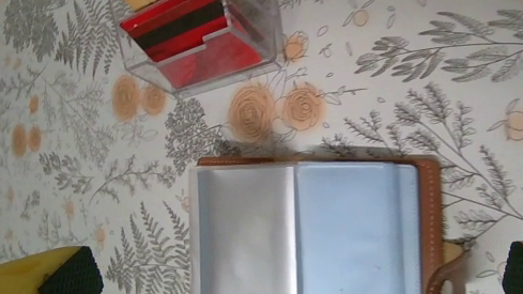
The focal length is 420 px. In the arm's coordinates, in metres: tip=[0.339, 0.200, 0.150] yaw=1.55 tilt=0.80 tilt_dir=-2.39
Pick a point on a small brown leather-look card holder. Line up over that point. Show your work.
Small brown leather-look card holder: at (311, 254)
Going straight down, the gripper lands at: (462, 197)
Offset right in the picture ≈ -0.083 m
Offset up in the picture ≈ -0.036 m
Picture right, in the arm's axes = (cos(yaw), sin(yaw)) = (cos(1.55), sin(1.55)) = (0.021, 1.000)
Picture up, in the arm's axes = (-sin(yaw), cos(yaw)) = (-1.000, 0.021)
Move = offset right × picture right + offset up × picture up = -0.083 × (0.021, 1.000) + (-0.036) × (-1.000, 0.021) = (0.034, -0.084) m
Goal = tip + move = (0.339, 0.200) + (0.034, -0.084) = (0.373, 0.116) m
Distance to move = √(0.034² + (-0.084)²) = 0.091 m
Already lined up (within 0.02 m)? 0.091 ≥ 0.02, so no
